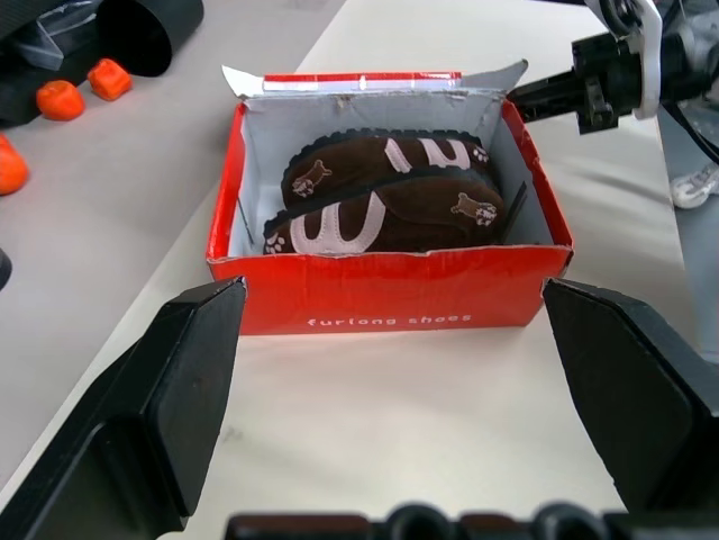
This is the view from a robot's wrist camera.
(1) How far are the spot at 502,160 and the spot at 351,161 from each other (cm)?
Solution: 10.6 cm
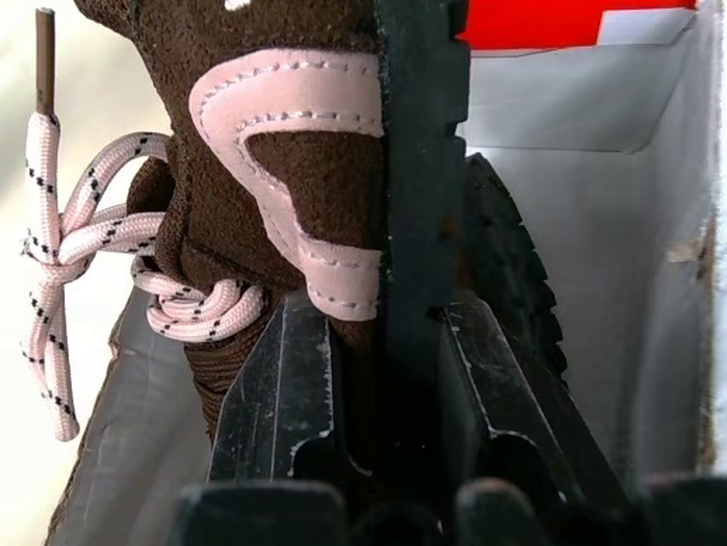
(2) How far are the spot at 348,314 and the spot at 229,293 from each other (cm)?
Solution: 3.8 cm
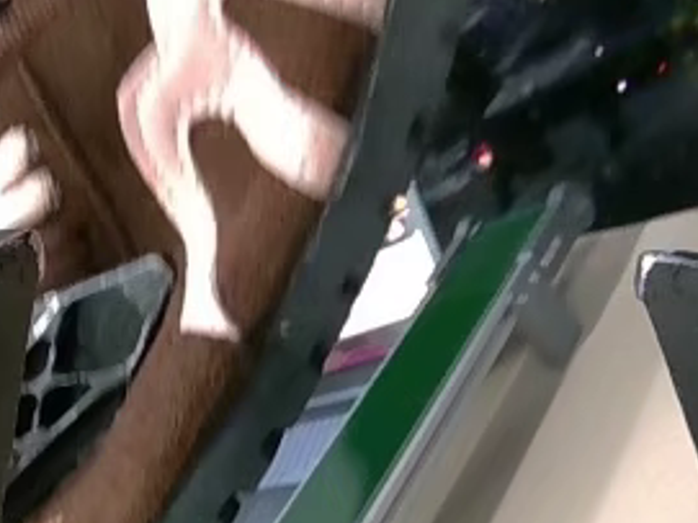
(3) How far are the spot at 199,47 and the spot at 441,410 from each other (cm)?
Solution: 43.8 cm
